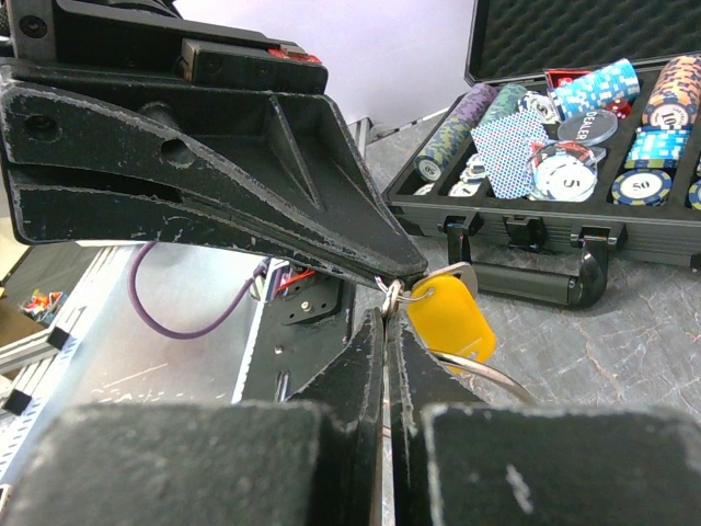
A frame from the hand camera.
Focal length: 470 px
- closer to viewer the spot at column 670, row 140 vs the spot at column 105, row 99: The spot at column 105, row 99
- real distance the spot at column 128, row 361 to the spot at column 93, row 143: 569mm
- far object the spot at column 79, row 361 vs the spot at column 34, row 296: The spot at column 34, row 296
